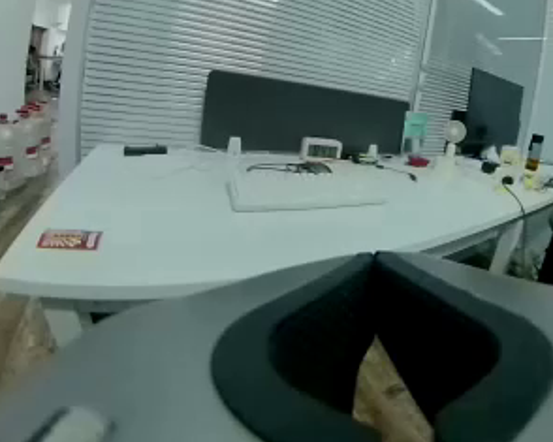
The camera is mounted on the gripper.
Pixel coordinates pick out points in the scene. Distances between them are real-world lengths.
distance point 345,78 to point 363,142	10.4 in
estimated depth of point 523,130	57.9 in
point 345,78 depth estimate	37.4 in
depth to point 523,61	46.2 in
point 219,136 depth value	34.8 in
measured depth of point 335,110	37.1 in
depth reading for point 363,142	40.9 in
